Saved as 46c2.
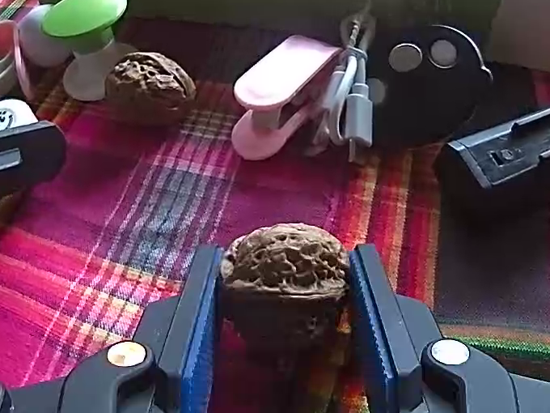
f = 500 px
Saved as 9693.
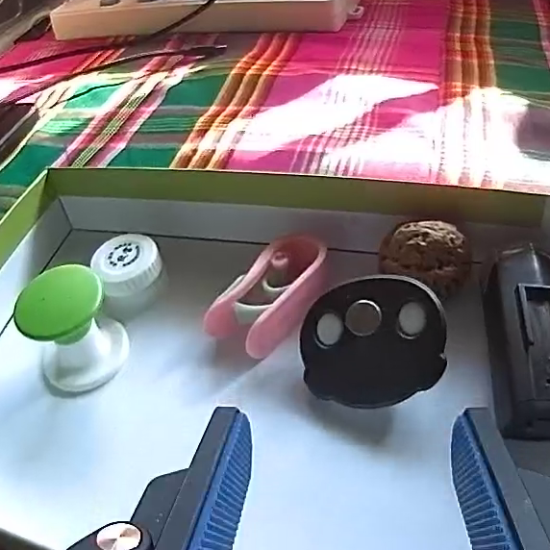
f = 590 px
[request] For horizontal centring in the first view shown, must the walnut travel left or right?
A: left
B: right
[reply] B: right
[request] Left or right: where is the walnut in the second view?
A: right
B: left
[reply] A: right
